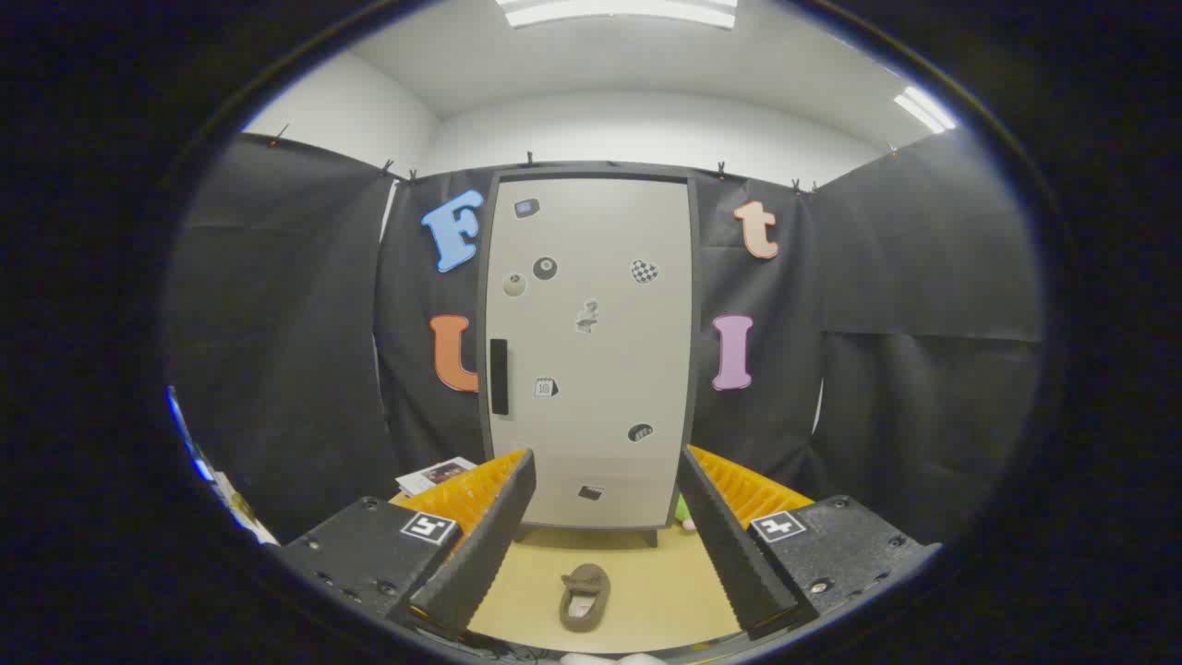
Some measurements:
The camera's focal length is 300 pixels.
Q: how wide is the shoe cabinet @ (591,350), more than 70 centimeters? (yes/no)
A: no
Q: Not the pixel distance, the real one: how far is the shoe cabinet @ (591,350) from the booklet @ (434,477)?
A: about 65.8 centimeters
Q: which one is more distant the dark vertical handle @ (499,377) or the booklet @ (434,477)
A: the booklet
